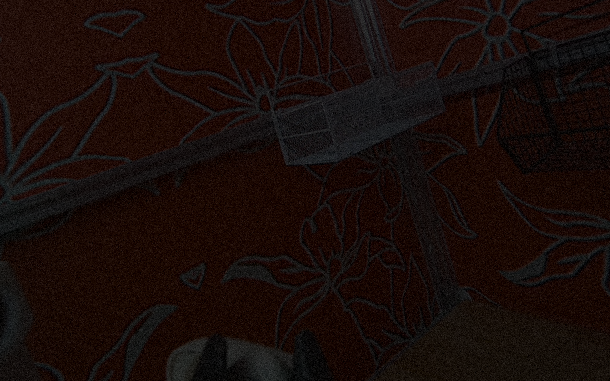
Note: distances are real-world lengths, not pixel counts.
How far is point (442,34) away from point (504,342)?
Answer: 48.6 centimetres.
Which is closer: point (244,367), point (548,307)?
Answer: Point (244,367).
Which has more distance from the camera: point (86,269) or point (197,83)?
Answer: Point (197,83).
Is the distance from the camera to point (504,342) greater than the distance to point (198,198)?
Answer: Yes.
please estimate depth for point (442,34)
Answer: 68.2 centimetres.
